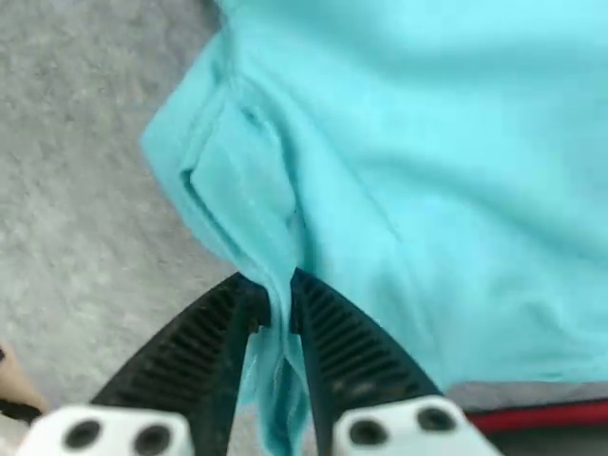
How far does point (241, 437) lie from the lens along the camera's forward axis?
8.60 inches

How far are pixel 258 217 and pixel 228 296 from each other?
0.028 m

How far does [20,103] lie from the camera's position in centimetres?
13.9

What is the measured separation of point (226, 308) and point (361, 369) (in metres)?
0.039

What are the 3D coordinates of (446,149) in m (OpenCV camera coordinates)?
(0.043, -0.021, 0.125)

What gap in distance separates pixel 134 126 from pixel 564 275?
0.146 m

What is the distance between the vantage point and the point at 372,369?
9.1cm

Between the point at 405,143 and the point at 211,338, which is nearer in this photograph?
the point at 211,338

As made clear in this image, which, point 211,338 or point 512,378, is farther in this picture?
point 512,378

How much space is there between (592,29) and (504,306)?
0.086m

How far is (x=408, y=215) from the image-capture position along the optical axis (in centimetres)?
13.7

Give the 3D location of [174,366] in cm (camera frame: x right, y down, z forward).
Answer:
(-2.6, 3.0, 9.1)

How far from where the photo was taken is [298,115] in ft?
0.410

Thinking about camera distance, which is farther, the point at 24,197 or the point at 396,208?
the point at 24,197

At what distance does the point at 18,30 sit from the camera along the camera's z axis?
0.127m

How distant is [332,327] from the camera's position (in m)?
0.105

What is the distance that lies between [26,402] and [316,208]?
19.9 cm

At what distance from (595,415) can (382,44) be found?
160 mm

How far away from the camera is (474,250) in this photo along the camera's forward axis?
13.9 centimetres

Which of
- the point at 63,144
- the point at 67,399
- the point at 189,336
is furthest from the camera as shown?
the point at 67,399

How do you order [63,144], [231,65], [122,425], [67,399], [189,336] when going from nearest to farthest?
[122,425] < [189,336] < [231,65] < [63,144] < [67,399]

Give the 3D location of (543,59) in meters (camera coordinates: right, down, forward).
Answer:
(0.063, -0.042, 0.111)

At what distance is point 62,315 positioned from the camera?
187mm
